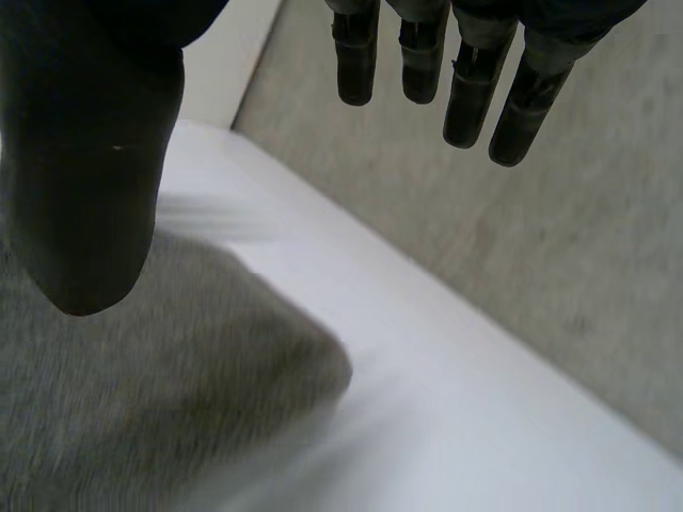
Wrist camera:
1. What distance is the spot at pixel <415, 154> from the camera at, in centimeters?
It's roughly 71.5 cm from the lens.
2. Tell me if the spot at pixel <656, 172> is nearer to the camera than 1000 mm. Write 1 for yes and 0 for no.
1
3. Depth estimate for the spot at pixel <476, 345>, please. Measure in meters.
That's 0.543 m.
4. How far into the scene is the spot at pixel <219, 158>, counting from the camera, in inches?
I'd say 27.5 in.
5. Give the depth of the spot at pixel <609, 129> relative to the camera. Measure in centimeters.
I'd say 55.6 cm.
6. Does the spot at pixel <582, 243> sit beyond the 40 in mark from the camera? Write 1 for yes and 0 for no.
0
